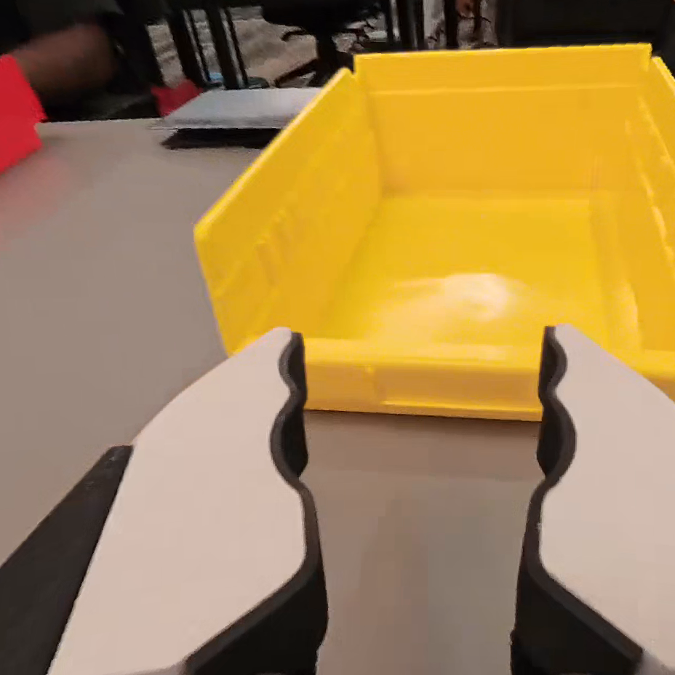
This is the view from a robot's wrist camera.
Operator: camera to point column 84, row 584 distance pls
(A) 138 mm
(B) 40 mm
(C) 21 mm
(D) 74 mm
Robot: (D)
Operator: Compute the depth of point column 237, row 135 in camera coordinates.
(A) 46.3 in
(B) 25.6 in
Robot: (B)
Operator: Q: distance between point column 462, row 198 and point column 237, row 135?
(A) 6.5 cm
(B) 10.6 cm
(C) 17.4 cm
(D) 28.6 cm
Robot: (D)
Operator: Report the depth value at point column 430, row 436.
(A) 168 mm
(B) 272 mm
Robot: (B)
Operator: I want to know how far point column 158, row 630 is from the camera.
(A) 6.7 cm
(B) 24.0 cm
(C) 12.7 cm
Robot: (A)
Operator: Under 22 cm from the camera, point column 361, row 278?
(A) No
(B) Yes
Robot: (A)
